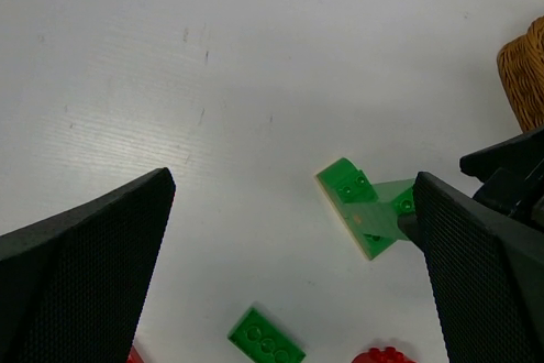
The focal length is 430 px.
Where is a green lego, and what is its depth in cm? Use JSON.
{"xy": [255, 337], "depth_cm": 36.4}
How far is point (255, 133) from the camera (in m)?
0.403
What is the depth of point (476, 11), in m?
0.497
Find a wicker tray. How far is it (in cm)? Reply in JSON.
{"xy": [528, 68], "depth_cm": 44.4}
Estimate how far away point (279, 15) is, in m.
0.432
